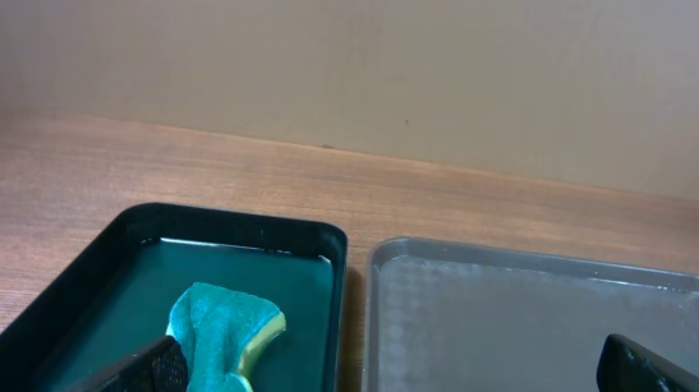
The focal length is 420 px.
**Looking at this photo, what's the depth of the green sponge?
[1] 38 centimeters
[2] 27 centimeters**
2

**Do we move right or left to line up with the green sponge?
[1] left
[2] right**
1

